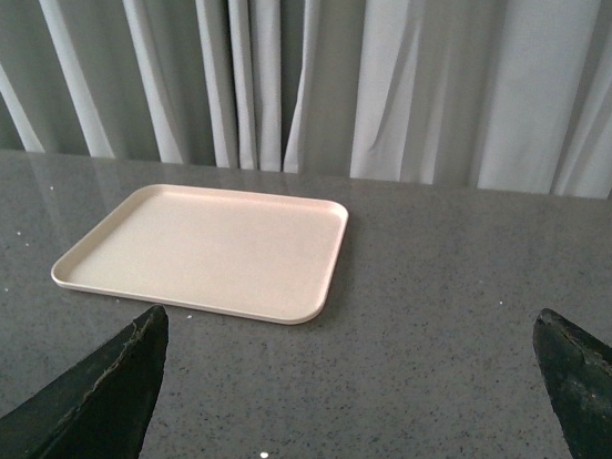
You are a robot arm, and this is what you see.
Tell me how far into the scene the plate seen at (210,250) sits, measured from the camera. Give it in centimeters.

about 52.9 cm

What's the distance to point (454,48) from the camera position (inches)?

about 21.4 in

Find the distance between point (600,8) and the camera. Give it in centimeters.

about 48.0 cm

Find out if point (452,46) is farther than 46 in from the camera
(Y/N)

N

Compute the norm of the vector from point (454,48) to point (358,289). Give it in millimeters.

about 328 mm

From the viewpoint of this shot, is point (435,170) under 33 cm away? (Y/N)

N

